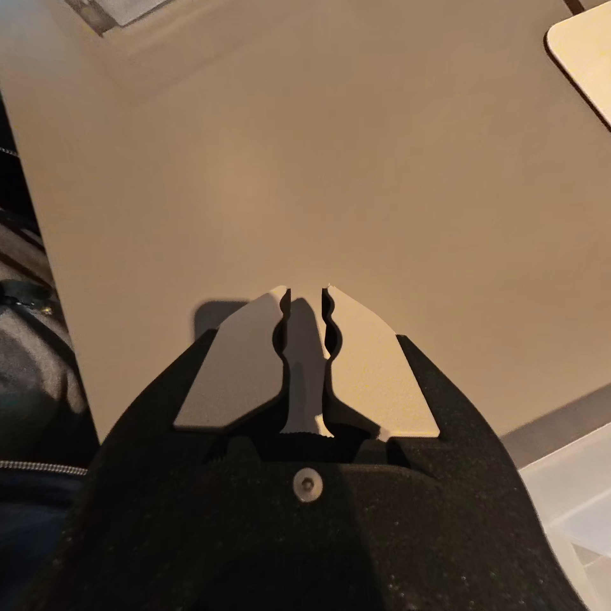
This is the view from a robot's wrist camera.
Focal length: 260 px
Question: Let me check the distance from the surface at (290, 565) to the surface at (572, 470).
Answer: It comes to 0.258 meters.

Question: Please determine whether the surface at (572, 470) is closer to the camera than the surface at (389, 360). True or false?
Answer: false

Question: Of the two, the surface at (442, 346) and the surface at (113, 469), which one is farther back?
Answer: The surface at (442, 346) sits farther back.

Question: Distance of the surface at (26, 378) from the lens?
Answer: Roughly 0.161 meters from the viewpoint.

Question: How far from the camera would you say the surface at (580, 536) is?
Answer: Approximately 0.133 meters.

